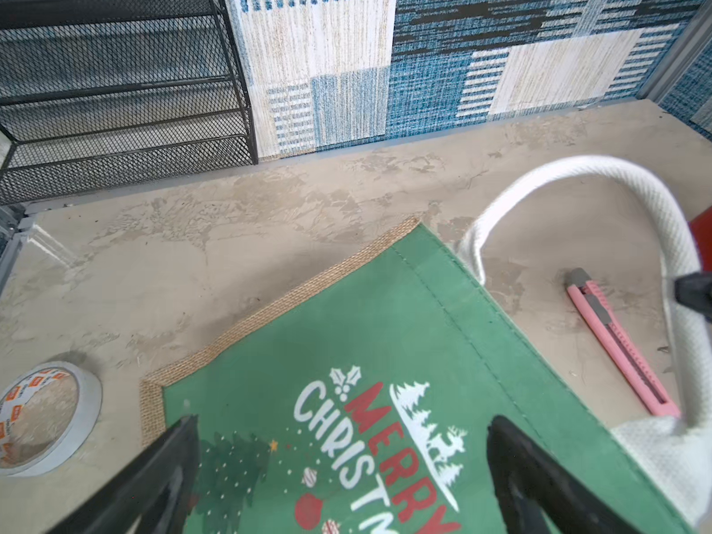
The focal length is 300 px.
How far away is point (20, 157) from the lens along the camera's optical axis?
0.40 metres

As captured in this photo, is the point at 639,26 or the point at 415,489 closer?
the point at 415,489

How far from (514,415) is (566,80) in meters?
0.62

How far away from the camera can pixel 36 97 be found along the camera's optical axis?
1.190 feet

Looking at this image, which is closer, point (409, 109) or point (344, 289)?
point (344, 289)

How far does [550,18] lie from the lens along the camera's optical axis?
46.7cm

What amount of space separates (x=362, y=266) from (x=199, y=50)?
1.229ft

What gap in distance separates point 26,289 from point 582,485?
1.853ft

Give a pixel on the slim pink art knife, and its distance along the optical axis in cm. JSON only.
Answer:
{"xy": [620, 342], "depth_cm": 33.5}

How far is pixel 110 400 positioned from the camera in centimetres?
29.9

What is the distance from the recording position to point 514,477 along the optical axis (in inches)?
3.05

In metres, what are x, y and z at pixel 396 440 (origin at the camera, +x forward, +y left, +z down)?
(0.179, -0.023, 0.095)

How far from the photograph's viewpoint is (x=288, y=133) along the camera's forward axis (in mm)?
507

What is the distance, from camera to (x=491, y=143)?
51.8 cm

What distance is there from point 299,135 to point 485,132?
32.9cm

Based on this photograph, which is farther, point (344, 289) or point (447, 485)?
point (344, 289)

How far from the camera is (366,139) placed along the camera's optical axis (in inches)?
21.79

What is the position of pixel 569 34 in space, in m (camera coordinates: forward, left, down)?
(0.493, -0.348, -0.357)
